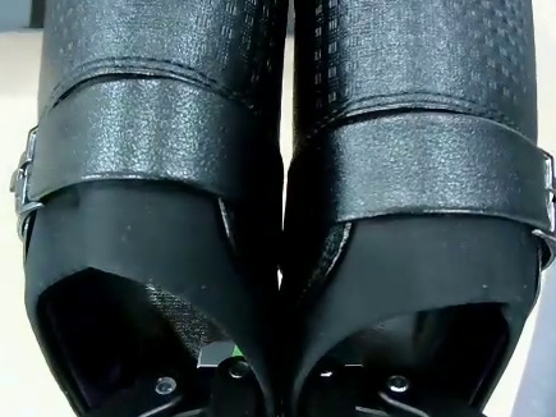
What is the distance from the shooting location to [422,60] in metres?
0.12

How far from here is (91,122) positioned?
119 millimetres

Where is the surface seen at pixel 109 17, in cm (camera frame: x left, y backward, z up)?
(5.0, -12.3, 5.6)

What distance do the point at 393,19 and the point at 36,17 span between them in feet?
1.16

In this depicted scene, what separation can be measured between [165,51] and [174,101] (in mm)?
16

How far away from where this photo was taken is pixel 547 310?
119.0 cm

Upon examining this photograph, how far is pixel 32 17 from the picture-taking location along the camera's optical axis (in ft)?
1.14

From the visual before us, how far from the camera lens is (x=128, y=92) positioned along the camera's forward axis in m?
0.12

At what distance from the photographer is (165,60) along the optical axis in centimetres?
12.2

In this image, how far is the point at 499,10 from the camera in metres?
0.13

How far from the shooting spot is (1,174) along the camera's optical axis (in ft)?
1.35

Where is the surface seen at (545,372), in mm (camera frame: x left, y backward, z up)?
(-819, -1197, -509)

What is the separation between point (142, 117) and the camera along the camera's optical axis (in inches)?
4.63

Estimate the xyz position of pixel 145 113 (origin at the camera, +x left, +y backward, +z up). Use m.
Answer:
(0.035, -0.118, 0.025)
